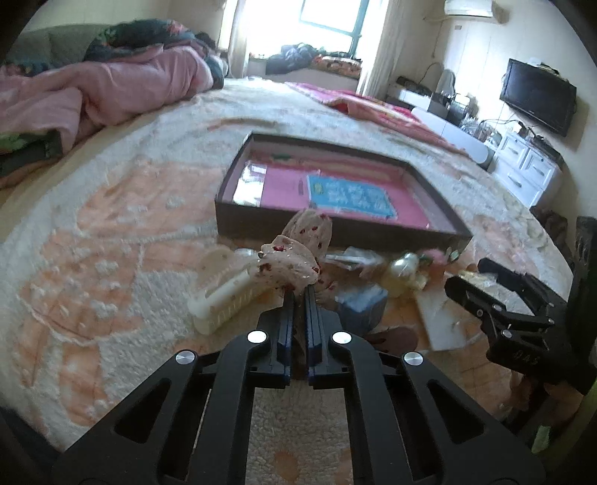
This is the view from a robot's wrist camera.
What depth would a depth sensor at the camera report for the point at x=412, y=83?
=> 223.1 cm.
Estimate the camera's range to the point at x=337, y=209.
=> 27.3 cm.
Estimate depth: the point at x=308, y=272.
=> 11.9 cm.
Camera distance of the point at x=210, y=221?
=> 22.1 cm.
I'd like to know the distance between the point at x=412, y=83 and the point at x=210, y=221.
=> 325.8 cm.
Identify the one closer to the camera: the point at x=201, y=203 or the point at x=430, y=271.
=> The point at x=430, y=271.
dist the point at x=424, y=255 to the point at x=430, y=271?
=> 1.6 cm.
